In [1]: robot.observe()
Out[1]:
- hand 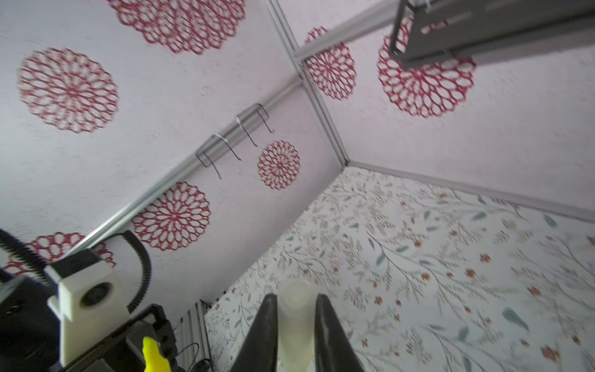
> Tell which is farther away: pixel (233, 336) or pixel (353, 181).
Pixel (353, 181) is deeper.
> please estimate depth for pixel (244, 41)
It's roughly 0.658 m from the lens.
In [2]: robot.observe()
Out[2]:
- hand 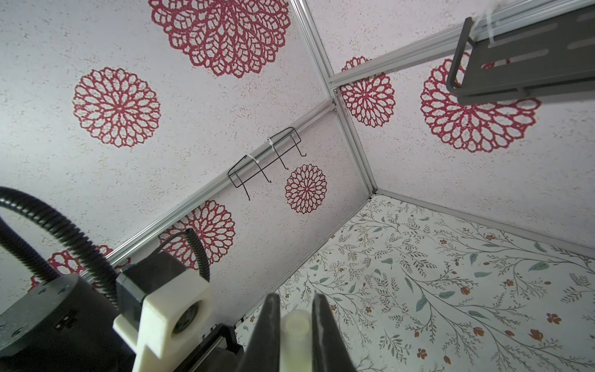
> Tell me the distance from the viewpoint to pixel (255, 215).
Depth: 0.721 m.
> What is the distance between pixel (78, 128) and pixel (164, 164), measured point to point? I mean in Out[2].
Roughly 0.183 m in a straight line.
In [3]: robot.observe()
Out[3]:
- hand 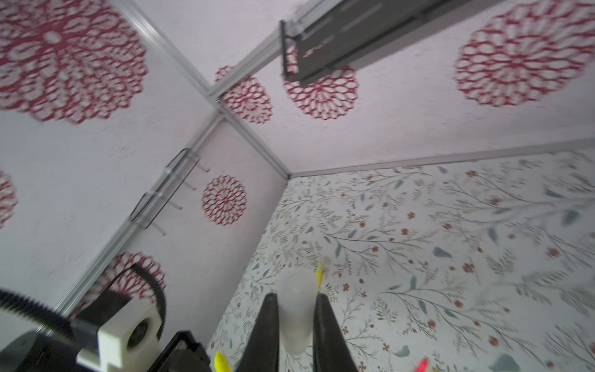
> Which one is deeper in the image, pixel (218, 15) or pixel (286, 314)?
Probably pixel (218, 15).
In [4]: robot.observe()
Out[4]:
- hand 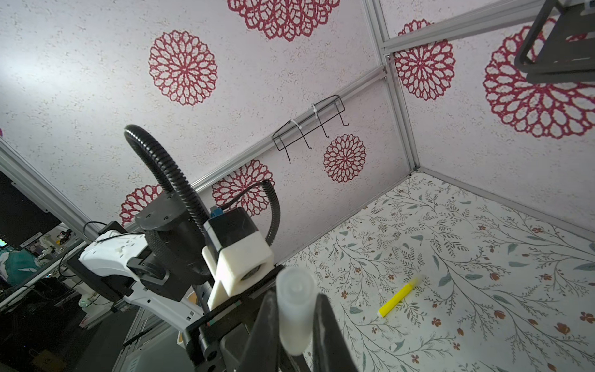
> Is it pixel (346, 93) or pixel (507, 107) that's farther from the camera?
Pixel (346, 93) is deeper.
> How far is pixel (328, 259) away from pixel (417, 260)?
0.252 m
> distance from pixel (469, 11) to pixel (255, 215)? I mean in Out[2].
Approximately 0.668 m.
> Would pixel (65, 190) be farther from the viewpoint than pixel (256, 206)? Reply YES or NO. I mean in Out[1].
NO
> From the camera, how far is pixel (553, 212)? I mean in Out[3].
Close to 0.354 m.
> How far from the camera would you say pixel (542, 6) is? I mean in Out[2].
Looks like 0.287 m.
